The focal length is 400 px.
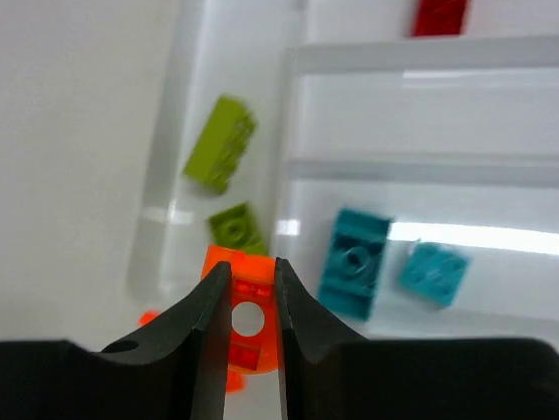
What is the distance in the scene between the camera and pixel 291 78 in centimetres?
28.7

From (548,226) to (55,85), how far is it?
402 mm

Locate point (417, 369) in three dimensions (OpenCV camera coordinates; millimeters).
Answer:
(11, 13, 33)

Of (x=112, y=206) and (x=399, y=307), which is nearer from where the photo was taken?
(x=399, y=307)

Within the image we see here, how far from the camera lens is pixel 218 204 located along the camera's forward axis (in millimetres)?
291

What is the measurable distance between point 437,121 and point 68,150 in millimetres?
295

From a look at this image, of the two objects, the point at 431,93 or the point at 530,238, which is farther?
the point at 431,93

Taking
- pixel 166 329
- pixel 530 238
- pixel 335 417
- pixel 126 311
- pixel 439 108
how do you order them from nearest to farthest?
pixel 335 417, pixel 166 329, pixel 530 238, pixel 439 108, pixel 126 311

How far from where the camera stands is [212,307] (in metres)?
0.103

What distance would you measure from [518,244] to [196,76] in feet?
0.852

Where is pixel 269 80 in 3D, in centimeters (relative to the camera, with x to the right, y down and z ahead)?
(-0.8, -9.8, 30.3)

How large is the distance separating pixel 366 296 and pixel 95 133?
0.855 feet

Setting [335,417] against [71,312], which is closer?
[335,417]

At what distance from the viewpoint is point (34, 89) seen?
359 mm

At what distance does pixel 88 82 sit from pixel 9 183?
11.4 centimetres

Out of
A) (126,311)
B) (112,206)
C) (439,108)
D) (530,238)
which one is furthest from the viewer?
(112,206)

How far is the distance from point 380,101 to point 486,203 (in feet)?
0.317

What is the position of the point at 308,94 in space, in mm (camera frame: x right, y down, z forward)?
(21, -84, 291)

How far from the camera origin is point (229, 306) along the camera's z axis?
0.466ft

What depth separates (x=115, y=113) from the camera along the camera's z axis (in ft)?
1.089

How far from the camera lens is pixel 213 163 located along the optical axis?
10.44 inches

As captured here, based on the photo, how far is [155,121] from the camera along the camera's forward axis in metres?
0.291

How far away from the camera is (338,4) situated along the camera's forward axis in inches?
11.87
